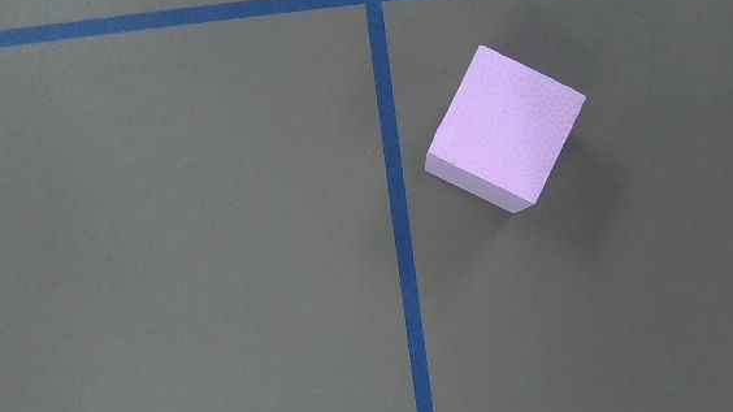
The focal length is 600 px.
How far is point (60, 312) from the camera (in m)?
0.36
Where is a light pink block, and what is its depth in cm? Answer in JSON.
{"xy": [503, 130], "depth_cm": 30.0}
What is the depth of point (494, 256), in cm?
36.7
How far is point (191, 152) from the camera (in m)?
0.36
